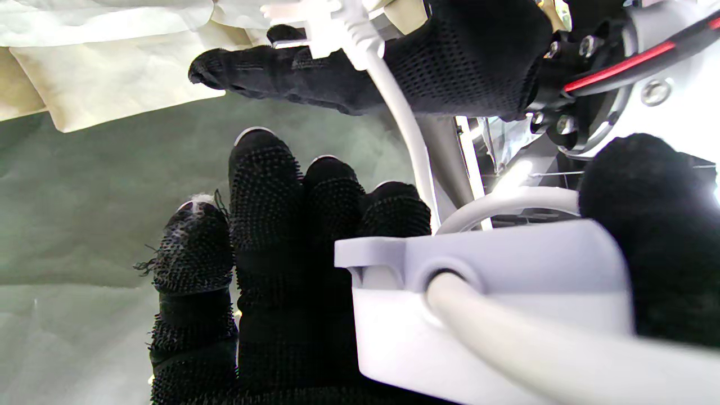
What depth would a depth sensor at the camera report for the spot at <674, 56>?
about 11.6 centimetres

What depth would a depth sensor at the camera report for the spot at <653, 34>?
about 12.7 centimetres

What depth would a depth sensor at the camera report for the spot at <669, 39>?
about 11.7 centimetres

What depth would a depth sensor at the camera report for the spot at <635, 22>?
about 13.0 centimetres

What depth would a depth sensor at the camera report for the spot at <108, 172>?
about 54.3 centimetres

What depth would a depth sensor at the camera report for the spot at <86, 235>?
about 51.3 centimetres

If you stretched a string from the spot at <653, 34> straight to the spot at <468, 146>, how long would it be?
about 130.6 centimetres

